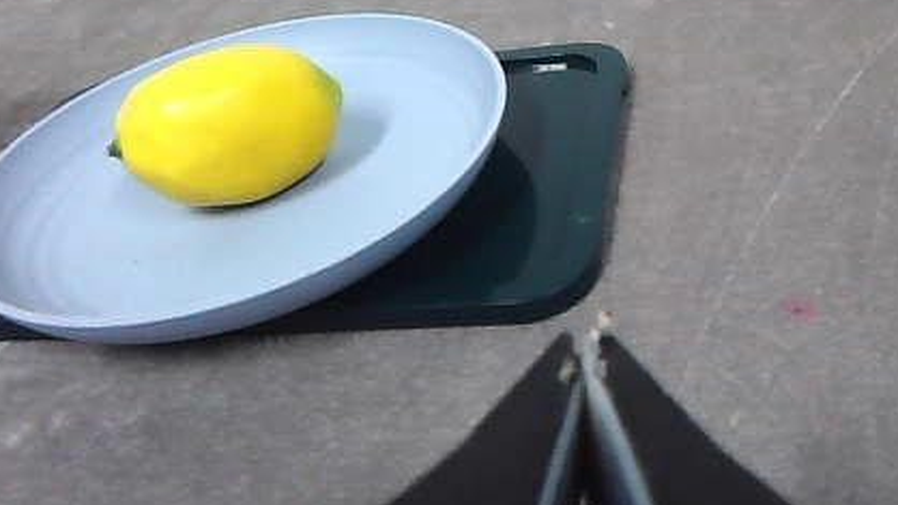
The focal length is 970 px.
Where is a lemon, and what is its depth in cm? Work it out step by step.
Location: (230, 121)
Opposite edges: (225, 48), (225, 205)
Span in pixels = 205 − 48 = 157 px
Physical span ≈ 5.6 cm
Distance = focal length × physical span / span in pixels = 970 × 5.6 / 157 = 34.6 cm
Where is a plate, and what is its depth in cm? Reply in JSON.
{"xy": [63, 243], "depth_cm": 35.0}
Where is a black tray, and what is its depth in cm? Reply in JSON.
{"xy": [516, 250], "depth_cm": 32.2}
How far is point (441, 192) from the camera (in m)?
0.307
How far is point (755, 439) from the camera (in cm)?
25.3
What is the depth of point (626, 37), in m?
0.436
